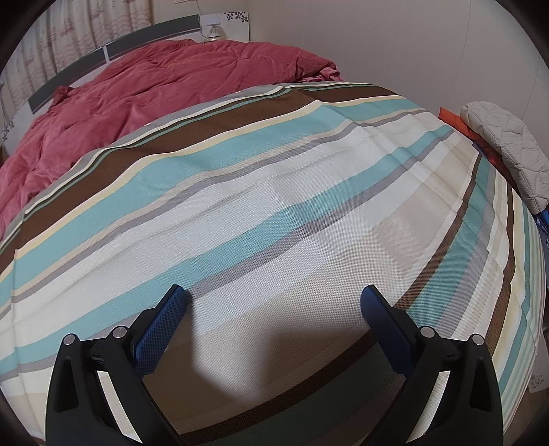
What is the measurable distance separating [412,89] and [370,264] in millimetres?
1176

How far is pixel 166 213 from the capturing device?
0.414 feet

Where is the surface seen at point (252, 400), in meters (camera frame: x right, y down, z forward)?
(-0.011, 0.083, 0.077)

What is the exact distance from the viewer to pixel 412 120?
0.236 meters

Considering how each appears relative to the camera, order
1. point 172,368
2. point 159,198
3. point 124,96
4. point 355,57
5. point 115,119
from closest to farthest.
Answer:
point 172,368
point 159,198
point 115,119
point 124,96
point 355,57

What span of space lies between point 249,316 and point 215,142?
0.146 metres

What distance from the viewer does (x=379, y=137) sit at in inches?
7.44

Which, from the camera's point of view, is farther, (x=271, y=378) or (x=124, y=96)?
(x=124, y=96)

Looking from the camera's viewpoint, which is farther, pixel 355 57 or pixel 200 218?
pixel 355 57

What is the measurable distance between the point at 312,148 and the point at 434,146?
18.7 centimetres

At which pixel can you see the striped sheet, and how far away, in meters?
(274, 191), 0.140 meters

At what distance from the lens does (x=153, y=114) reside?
337mm

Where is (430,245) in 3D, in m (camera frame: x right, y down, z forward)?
(0.115, 0.012, 0.125)

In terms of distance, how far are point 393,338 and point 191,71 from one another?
71.9cm

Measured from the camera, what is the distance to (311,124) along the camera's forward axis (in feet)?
0.629

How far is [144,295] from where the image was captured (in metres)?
0.099

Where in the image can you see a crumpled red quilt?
(137, 85)

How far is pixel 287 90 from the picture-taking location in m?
0.240

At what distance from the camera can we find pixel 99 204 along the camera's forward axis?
5.11 inches
